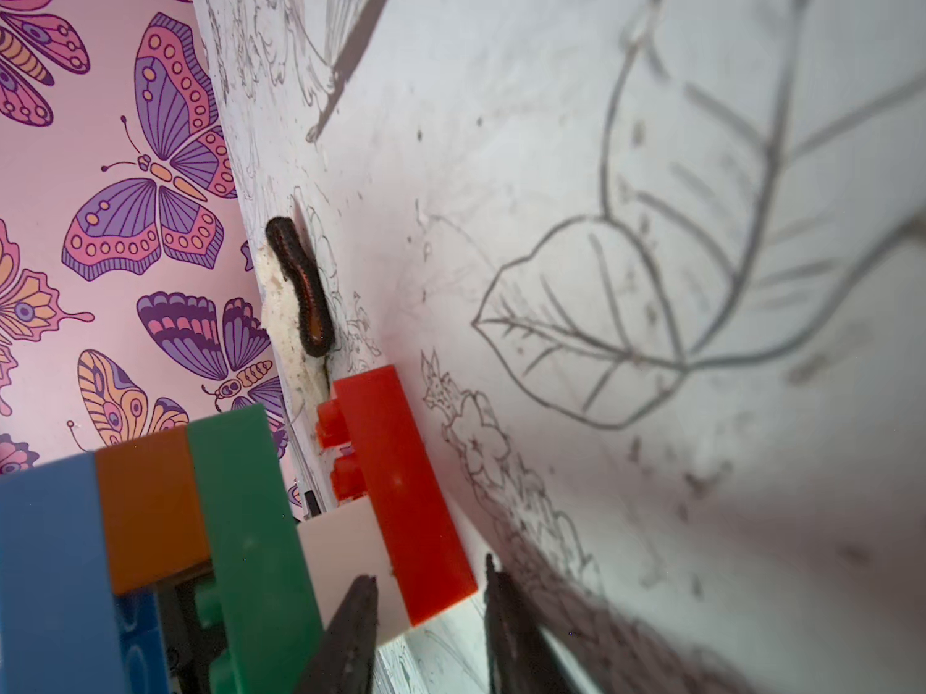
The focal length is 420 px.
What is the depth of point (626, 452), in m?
0.05
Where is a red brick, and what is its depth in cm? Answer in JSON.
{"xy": [399, 486], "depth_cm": 11.2}
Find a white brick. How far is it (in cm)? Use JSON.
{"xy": [341, 559], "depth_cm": 10.3}
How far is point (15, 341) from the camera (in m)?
0.50
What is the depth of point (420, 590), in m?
0.10
